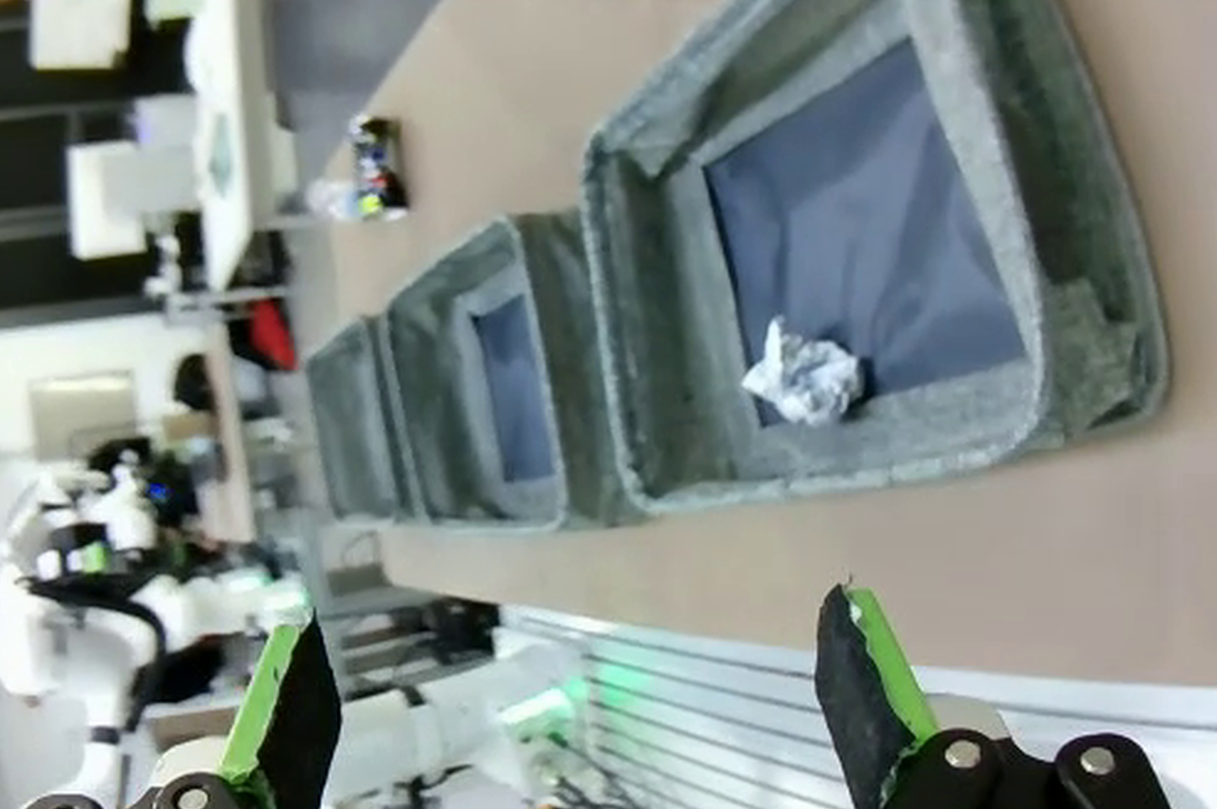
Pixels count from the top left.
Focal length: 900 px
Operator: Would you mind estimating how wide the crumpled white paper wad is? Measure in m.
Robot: 0.054 m
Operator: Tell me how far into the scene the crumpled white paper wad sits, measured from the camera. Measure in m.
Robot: 0.444 m
